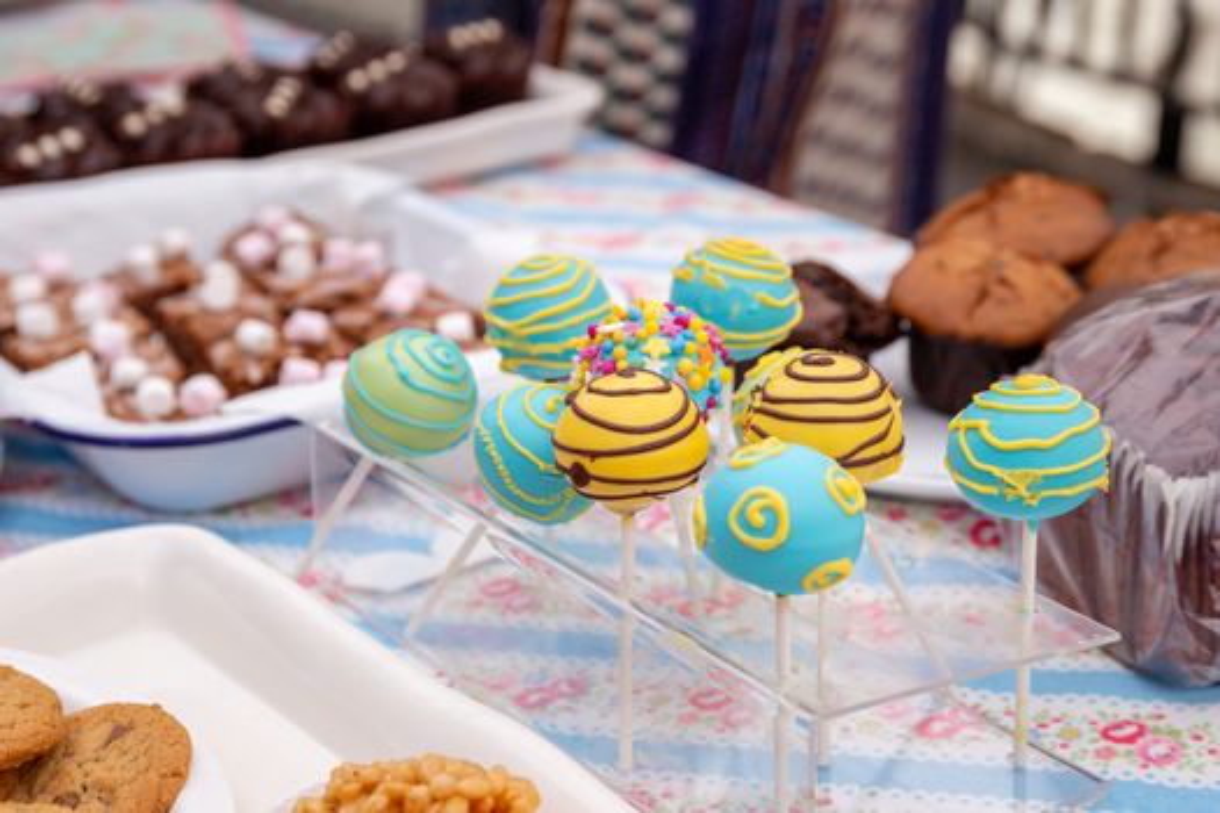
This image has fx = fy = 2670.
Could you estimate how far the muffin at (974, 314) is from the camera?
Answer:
94.2 cm
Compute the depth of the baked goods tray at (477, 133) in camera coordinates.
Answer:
127.1 cm
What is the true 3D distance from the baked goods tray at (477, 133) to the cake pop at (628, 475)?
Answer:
57.0 cm
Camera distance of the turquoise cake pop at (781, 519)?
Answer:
69.5 cm
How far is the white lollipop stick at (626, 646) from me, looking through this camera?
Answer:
77.1 cm
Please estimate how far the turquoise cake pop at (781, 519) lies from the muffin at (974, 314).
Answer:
26.8 cm
